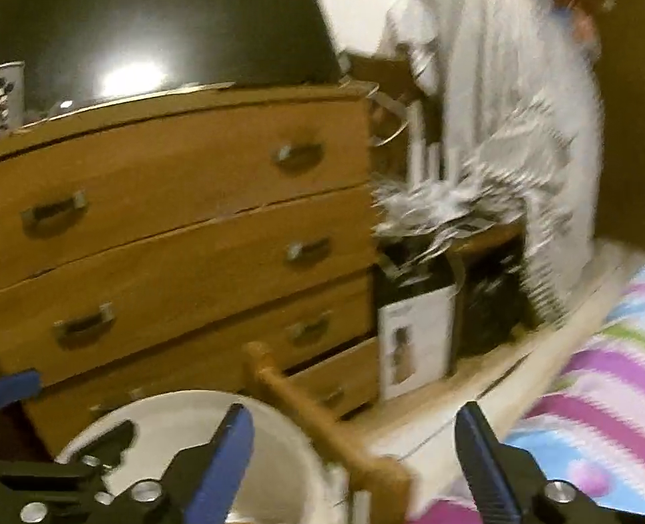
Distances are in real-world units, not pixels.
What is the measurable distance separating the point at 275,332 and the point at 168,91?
1.813ft

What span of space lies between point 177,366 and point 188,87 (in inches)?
22.04

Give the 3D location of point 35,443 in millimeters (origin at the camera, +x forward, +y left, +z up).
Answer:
(605, 580, -334)

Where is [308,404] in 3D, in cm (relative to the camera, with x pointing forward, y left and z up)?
(38.2, 1.5, -13.8)

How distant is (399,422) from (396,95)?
3.422ft

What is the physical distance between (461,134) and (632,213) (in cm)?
159.0

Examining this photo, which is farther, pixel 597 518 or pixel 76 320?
pixel 76 320

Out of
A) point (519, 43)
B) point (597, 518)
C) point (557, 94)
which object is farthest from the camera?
point (557, 94)

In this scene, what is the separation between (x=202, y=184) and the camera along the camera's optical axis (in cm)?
65.9

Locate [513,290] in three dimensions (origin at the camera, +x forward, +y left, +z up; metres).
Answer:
(1.187, -0.594, -0.079)

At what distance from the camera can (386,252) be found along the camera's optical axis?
103.0 centimetres

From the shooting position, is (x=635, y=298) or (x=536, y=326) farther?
(x=536, y=326)

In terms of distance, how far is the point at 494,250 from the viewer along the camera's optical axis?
1.125 meters

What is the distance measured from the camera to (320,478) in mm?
277

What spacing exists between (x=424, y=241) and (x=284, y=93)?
0.538 m

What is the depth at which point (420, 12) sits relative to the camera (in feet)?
4.161

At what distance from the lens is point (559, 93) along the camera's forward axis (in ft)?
4.405

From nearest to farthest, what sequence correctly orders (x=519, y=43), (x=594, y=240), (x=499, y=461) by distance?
(x=499, y=461), (x=519, y=43), (x=594, y=240)

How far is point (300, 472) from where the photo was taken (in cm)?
30.5

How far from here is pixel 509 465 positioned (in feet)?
0.262

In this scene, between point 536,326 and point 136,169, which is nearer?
point 136,169

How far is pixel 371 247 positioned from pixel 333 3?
848 mm

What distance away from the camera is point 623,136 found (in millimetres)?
1923
